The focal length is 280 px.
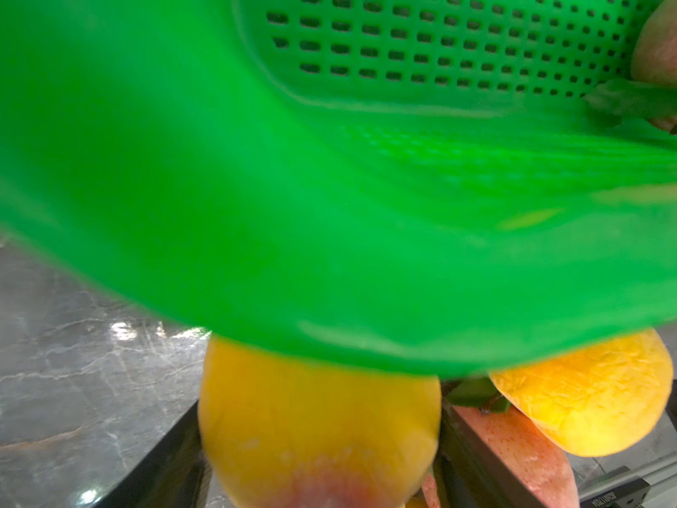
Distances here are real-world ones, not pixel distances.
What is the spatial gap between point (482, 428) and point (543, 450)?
1.14 inches

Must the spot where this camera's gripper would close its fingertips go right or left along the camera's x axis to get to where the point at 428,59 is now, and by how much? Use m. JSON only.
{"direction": "right", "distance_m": 0.043}

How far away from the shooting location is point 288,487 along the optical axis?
0.07 m

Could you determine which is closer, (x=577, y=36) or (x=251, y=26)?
(x=251, y=26)

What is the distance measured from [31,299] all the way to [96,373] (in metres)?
0.03

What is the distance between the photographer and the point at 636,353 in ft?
0.42

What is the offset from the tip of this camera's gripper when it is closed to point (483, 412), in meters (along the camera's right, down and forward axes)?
(0.088, 0.034, 0.072)

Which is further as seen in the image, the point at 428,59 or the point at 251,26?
the point at 428,59

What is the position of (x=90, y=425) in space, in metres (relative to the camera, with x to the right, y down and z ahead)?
(-0.102, 0.066, 0.110)

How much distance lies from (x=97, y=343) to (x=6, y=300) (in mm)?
30

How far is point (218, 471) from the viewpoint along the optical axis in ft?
0.23

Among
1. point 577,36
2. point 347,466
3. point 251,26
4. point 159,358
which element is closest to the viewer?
point 347,466

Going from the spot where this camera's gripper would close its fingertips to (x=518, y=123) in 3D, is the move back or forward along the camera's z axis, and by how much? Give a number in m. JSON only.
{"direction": "forward", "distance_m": 0.049}

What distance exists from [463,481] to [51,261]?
0.14 metres

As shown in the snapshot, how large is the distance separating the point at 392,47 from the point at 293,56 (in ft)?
0.13

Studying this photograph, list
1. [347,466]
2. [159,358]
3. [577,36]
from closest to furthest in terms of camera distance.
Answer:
[347,466]
[159,358]
[577,36]

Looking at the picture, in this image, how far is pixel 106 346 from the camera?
0.340ft

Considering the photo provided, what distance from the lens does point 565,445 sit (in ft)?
0.46

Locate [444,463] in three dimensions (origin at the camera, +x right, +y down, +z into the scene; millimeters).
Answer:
(30, 56, 84)

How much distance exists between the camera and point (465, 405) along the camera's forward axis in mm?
177

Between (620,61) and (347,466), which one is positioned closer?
(347,466)

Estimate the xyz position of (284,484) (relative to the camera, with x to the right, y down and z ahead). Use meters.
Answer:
(-0.013, 0.050, 0.066)

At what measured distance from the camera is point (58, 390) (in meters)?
0.10

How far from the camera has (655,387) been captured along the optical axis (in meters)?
0.13

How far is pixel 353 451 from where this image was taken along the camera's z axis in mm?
69

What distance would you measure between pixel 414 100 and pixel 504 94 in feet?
0.16

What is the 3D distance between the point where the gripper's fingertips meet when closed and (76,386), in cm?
9.5
